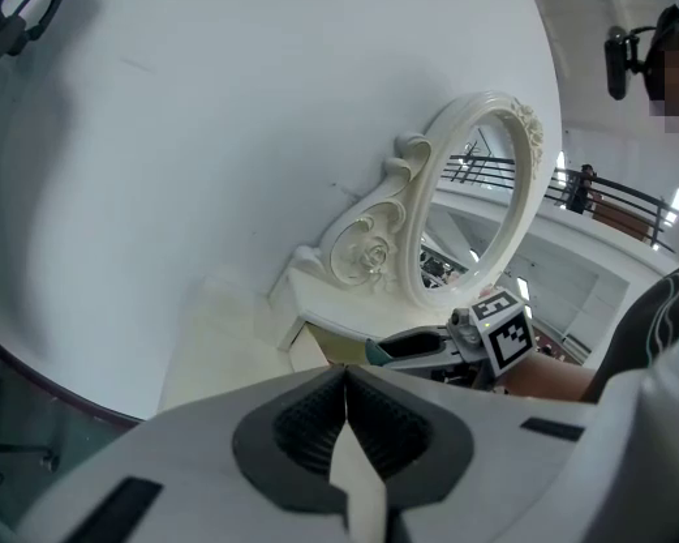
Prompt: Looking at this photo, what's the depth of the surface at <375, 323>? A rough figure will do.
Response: Estimated at 357 mm.

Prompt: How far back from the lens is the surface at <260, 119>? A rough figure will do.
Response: Roughly 247 mm.

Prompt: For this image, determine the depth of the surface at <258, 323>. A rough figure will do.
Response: Around 304 mm.

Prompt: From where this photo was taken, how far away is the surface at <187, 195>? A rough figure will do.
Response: 254 mm from the camera.

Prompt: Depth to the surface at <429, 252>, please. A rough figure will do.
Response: Close to 3759 mm.

